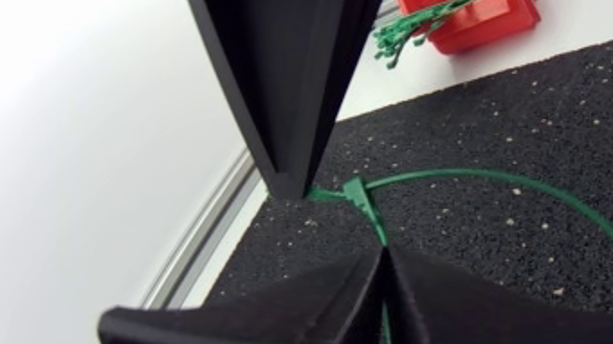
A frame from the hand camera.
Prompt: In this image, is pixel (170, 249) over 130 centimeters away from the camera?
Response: no

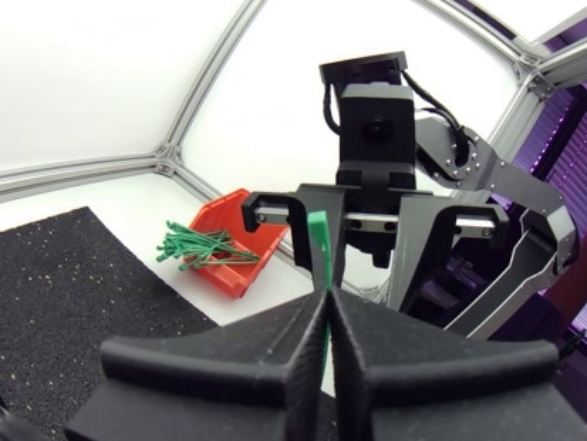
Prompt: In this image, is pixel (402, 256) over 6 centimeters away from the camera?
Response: yes

